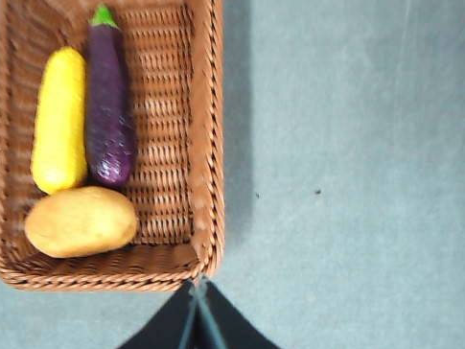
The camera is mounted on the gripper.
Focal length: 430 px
(1) need width of the orange-brown potato
Tell me briefly.
Solution: Probably around 5.5 centimeters.
(2) how big is the yellow corn cob lengthwise
Tell me briefly.
Solution: Somewhere around 12.7 centimeters.
(3) Give the true size of the orange-brown potato along its longest axis. Tell me briefly.
Solution: 8.7 centimeters or so.
(4) check: width of the yellow corn cob < 2 centimeters?
Solution: No.
(5) what is distance between the basket at (204, 122) and the dark purple eggplant at (110, 98)
Tell me briefly.
Solution: About 8.8 centimeters apart.
(6) Tell me how far into the scene the basket sits, measured from the camera. Tell me briefly.
Solution: Somewhere near 34.1 centimeters.
